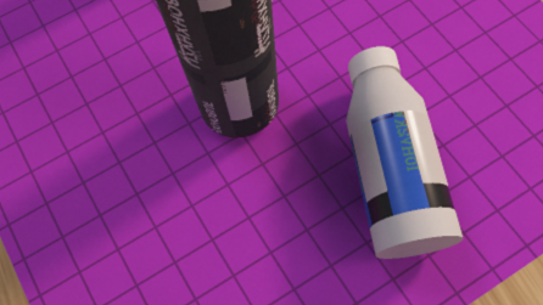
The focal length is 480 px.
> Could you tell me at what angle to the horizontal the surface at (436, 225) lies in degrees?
13 degrees
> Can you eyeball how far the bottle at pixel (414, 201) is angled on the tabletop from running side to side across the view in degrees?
82 degrees
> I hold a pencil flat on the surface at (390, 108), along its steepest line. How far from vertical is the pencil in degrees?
83 degrees
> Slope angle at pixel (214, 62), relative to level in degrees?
90 degrees
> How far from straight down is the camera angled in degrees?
24 degrees
